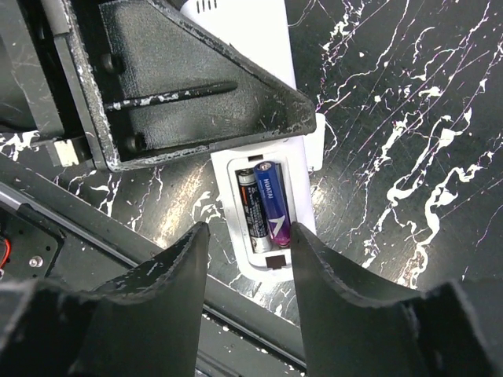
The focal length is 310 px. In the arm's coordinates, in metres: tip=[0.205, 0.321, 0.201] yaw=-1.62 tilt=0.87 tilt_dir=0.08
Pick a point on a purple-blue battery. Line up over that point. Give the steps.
Purple-blue battery: pixel (266, 173)
Where the gripper would land: (250, 231)
Error right in the picture ~ 0.009 m
Error up in the picture ~ 0.027 m
Picture right, in the arm's axes = (cos(yaw), sin(yaw)) = (cos(-1.62), sin(-1.62)) = (-0.049, -0.999)
Picture up, in the arm's axes = (-sin(yaw), cos(yaw)) = (0.999, -0.049)
Move = error right * picture right + error up * picture up = 0.009 * (-0.049, -0.999) + 0.027 * (0.999, -0.049) = (0.027, -0.010) m
Target = tip + move = (0.205, 0.321) + (0.027, -0.010) = (0.232, 0.311) m
Length of the move = sqrt(0.027**2 + (-0.010)**2) = 0.029 m
Lined up before the move (within 0.02 m)? 0.029 >= 0.02, so no
